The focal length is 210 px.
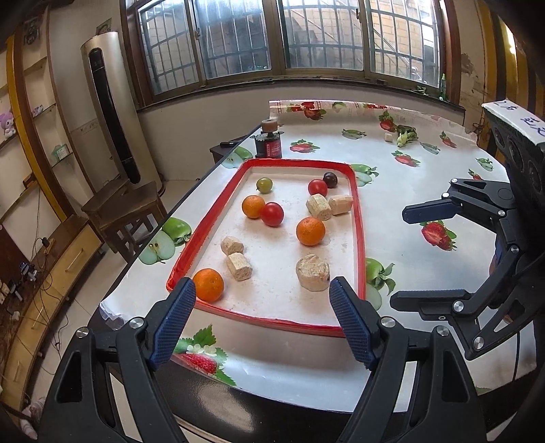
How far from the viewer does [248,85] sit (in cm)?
126.5

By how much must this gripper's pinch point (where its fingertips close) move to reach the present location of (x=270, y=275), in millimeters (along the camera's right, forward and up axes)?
(10, 106, -25)

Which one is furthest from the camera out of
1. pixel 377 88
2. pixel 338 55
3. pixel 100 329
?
pixel 338 55

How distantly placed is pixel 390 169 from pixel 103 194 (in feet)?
5.25

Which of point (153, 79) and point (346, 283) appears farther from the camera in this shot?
point (153, 79)

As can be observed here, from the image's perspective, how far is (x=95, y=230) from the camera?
49.55 inches

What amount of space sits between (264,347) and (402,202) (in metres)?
0.31

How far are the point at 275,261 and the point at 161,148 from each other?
2053 millimetres

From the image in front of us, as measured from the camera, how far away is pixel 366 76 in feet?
3.42

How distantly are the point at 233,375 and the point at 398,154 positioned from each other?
0.57 metres

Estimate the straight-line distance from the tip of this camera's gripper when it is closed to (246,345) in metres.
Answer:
0.10

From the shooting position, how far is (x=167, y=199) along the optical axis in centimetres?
186.7

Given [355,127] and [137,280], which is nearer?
[137,280]

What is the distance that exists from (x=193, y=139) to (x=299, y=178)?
1.62 m

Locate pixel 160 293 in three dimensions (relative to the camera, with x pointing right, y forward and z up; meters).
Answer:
(-0.124, 0.227, -0.086)

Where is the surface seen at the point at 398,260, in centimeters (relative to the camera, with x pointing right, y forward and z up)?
(17.4, 22.4, -4.7)

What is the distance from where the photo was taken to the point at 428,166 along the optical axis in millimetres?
386

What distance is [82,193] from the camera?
1391 mm

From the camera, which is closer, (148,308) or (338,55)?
(148,308)

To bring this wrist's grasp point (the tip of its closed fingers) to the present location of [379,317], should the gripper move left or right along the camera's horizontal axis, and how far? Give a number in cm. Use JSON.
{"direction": "right", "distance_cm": 5.2}

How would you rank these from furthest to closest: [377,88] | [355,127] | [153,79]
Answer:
[153,79] > [377,88] > [355,127]

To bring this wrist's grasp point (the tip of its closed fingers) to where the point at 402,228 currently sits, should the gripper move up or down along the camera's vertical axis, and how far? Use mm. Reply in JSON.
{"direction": "up", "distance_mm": 27}

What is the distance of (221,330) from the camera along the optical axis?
0.19 m

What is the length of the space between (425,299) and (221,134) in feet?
5.75

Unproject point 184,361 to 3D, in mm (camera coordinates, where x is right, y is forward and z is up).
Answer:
(-67, 145, -119)

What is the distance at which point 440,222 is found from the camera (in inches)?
10.06

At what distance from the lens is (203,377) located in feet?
0.49
